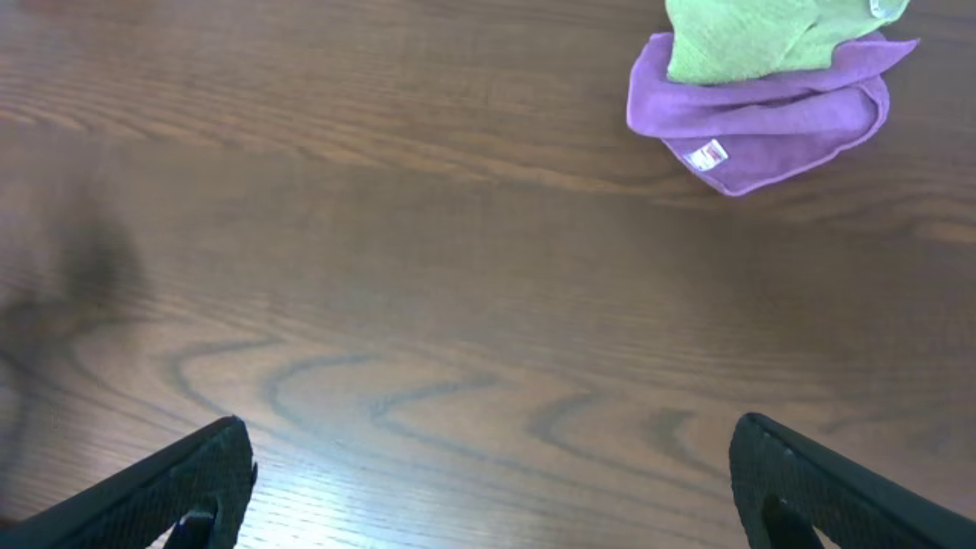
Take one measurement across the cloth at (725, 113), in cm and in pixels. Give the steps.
Physical size ~ 22.6 cm
Opposite edges: (627, 114), (886, 113)
Apparent size = sqrt((886 - 627)**2 + (114 - 113)**2) = 259 px
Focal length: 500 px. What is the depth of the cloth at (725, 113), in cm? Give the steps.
Depth = focal length * physical size / apparent size = 500 * 22.6 / 259 = 43.6 cm
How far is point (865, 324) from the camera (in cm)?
40.8
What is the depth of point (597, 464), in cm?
39.3
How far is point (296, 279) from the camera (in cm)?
45.6
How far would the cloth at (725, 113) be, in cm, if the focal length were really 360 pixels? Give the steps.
Depth = focal length * physical size / apparent size = 360 * 22.6 / 259 = 31.4 cm
